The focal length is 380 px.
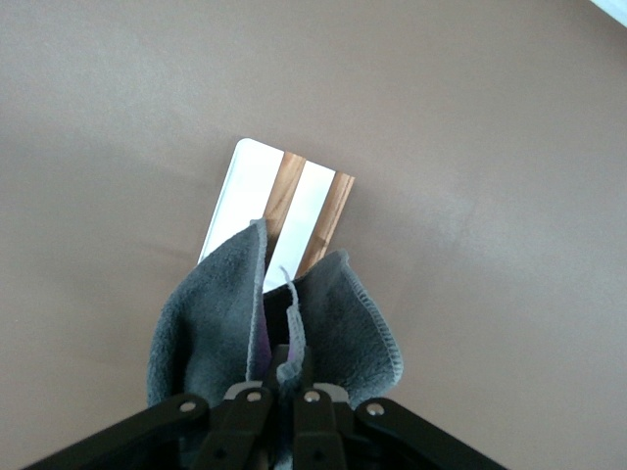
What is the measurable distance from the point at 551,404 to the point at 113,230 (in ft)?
1.88

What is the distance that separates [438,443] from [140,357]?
359 millimetres

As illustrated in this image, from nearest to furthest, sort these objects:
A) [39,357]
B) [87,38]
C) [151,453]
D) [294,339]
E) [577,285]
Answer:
[151,453] → [294,339] → [87,38] → [39,357] → [577,285]

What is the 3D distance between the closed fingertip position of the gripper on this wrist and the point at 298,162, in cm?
13.3

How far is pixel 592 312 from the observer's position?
0.48 metres

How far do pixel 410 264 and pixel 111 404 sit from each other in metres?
0.34

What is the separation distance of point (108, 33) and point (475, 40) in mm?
334

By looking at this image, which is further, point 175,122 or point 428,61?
point 428,61

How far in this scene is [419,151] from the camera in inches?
15.14

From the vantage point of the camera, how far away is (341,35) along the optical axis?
0.34 meters

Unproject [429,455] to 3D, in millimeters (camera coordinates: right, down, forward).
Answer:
(27, 52, 91)

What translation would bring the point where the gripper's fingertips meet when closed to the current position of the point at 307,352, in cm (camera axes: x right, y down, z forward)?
(0.6, -1.6, -1.0)

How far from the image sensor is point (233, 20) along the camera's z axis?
0.33 metres

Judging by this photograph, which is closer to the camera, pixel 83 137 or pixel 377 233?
pixel 83 137

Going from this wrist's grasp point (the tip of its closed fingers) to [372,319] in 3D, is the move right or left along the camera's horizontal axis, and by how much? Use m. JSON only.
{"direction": "right", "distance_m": 0.035}

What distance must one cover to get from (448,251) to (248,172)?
231 mm

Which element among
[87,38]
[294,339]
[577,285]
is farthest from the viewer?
[577,285]

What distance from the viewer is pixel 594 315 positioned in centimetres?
48.0

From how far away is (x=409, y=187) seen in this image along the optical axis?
39.2 cm

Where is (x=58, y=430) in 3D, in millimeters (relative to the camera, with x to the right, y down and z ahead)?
(-262, 194, 381)

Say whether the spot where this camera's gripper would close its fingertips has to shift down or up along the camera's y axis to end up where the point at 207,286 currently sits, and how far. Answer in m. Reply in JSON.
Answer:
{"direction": "up", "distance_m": 0.039}

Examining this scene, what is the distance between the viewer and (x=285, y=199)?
24.1 centimetres

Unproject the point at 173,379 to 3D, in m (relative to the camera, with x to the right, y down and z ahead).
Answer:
(-0.063, 0.062, 0.167)

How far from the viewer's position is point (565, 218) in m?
0.44

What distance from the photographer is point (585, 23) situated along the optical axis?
1.267 ft

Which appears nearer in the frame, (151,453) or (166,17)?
(151,453)

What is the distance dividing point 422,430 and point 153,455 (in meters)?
0.07
